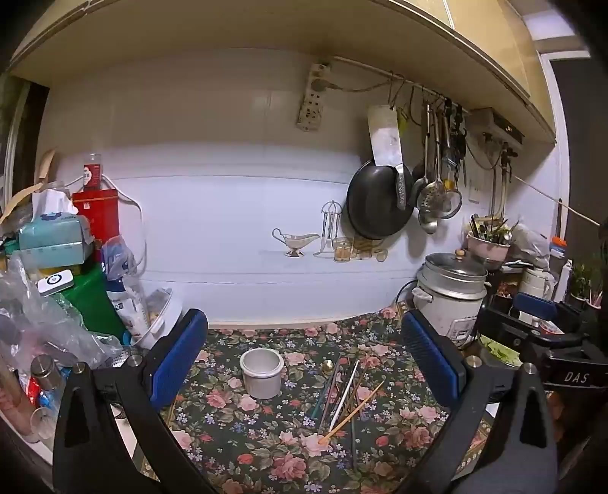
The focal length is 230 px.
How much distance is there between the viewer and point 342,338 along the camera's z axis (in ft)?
2.28

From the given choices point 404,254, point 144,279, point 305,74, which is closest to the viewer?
point 305,74

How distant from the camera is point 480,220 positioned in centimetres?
68.0

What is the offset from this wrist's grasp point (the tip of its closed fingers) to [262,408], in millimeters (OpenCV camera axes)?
(-90, 315, 276)

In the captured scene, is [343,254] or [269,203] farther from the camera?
[343,254]

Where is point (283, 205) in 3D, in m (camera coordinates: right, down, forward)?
(-0.057, -0.106, 0.615)

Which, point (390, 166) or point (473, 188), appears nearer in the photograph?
point (390, 166)

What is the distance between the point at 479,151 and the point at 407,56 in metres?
0.57

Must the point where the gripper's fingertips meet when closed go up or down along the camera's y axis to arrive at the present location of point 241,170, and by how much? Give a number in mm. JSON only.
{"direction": "up", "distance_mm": 227}

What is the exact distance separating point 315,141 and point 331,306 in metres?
0.50

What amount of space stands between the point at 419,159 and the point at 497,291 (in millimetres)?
612

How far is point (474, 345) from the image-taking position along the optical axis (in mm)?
582

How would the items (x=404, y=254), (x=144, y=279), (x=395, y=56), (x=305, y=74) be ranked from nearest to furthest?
(x=395, y=56)
(x=305, y=74)
(x=144, y=279)
(x=404, y=254)

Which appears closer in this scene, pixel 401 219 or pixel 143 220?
pixel 143 220

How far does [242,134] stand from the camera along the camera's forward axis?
0.54 m

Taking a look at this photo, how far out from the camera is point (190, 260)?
0.59m

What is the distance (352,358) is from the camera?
60.0 centimetres

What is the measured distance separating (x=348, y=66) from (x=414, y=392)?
907mm

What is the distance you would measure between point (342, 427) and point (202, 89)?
87.1 centimetres

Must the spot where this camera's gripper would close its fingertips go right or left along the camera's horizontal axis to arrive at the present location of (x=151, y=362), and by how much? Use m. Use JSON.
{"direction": "left", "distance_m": 0.058}

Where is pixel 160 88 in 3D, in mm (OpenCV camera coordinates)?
(-397, -431, 440)

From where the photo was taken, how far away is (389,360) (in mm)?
585

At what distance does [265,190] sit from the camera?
1.948ft

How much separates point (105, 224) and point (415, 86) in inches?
38.28

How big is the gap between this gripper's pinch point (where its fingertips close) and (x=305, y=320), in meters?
0.62

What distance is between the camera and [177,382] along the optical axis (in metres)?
0.07

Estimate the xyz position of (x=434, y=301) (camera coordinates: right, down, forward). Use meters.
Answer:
(0.388, 0.167, 0.610)
